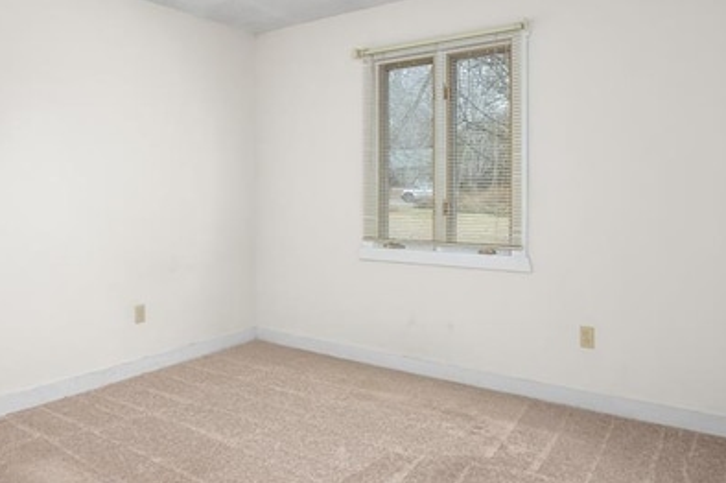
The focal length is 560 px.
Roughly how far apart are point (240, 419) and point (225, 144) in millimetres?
2195

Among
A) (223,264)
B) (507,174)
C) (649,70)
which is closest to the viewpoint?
(649,70)

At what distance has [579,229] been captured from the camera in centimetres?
326

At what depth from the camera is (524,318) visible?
11.4 feet

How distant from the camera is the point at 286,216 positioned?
4.50 m

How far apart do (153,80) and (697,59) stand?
130 inches

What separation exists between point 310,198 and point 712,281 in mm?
2655

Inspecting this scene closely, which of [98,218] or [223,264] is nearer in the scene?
[98,218]

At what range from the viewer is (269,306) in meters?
4.65

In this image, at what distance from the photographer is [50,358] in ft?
10.9

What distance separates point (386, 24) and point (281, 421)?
2.68m

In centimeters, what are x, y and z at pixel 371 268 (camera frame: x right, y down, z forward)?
(6, 18, 408)

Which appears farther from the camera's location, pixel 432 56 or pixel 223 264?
pixel 223 264

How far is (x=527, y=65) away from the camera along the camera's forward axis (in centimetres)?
333

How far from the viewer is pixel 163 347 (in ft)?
13.0

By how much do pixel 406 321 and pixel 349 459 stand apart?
4.68ft

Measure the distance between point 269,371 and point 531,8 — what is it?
2.86 m

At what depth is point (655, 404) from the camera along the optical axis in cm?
310

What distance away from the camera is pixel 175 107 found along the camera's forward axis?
395 centimetres

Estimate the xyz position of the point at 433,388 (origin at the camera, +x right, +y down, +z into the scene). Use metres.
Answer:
(0.44, 0.89, 3.61)

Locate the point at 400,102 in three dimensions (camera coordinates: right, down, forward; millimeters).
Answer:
(268, -999, 3928)

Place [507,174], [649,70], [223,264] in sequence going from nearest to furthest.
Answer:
[649,70] < [507,174] < [223,264]
